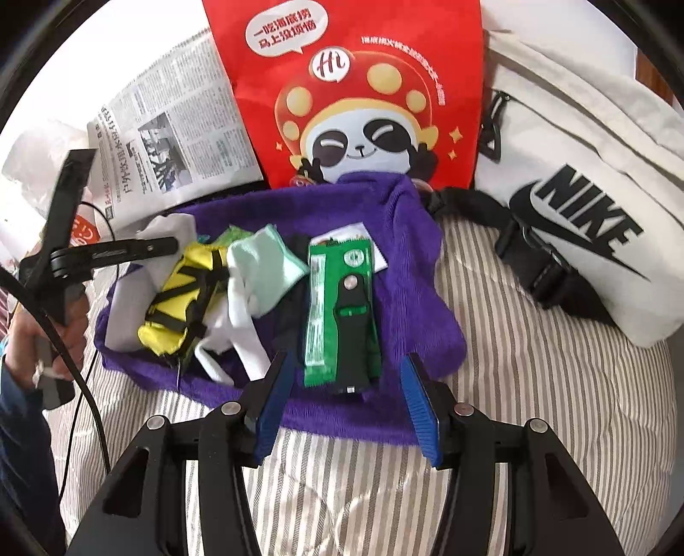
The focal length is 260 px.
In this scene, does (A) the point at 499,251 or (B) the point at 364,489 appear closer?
(B) the point at 364,489

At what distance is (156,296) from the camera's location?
0.184 metres

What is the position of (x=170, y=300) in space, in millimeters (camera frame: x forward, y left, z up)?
(182, 146, -8)

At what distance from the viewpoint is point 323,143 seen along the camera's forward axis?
22.3 cm

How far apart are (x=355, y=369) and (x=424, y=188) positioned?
18.6cm

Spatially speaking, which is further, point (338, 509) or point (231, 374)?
point (231, 374)

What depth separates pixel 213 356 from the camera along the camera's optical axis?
176 mm

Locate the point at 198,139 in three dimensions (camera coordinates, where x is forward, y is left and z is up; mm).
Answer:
(225, 168, 170)

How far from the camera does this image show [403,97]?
174 mm

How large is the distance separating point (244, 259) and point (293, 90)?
16.0 cm

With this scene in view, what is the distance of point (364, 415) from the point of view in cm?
12.8

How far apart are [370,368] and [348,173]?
181 millimetres

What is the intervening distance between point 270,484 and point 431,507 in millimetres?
108

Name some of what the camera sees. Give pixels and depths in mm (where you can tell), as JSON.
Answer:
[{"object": "yellow pouch", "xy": [184, 300], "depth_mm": 179}, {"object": "mint sock", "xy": [265, 265], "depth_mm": 214}, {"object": "green packet", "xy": [321, 308], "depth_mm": 204}, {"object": "purple towel", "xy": [419, 265], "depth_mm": 180}, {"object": "red panda paper bag", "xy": [355, 99], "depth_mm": 183}, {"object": "white Nike bag", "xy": [577, 205]}]

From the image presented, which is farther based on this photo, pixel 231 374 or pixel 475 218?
pixel 475 218

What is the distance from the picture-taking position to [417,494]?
0.124 m

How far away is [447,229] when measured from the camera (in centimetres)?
24.1

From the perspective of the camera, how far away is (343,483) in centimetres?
13.6
